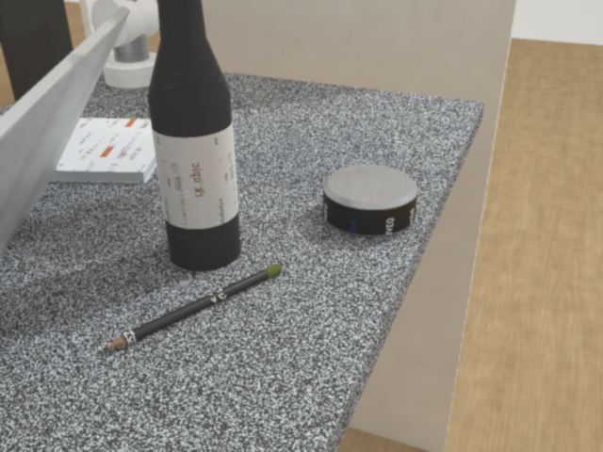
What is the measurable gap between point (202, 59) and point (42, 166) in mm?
175

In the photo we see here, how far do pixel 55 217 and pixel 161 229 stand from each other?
0.11 metres

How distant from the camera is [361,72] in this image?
40.75 inches

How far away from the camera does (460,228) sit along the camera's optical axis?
1.10 m

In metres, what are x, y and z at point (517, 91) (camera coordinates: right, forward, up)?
(1.246, 3.565, 0.773)

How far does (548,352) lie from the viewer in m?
1.68

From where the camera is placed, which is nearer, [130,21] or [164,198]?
[164,198]

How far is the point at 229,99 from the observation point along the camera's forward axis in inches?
17.72

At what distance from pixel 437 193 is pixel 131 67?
0.50 metres

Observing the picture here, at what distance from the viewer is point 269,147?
712mm

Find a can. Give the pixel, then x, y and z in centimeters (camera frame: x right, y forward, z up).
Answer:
[369,201], at (5.8, 52.3, 2.1)

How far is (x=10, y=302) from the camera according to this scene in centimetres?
46.3

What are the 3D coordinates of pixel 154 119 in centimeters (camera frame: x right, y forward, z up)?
(-10.4, 44.1, 7.6)

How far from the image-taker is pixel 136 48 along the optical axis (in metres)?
0.89

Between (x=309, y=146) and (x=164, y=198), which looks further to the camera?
(x=309, y=146)

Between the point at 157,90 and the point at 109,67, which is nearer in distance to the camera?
the point at 157,90

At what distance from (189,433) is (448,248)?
84.7cm

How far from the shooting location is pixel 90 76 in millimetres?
510
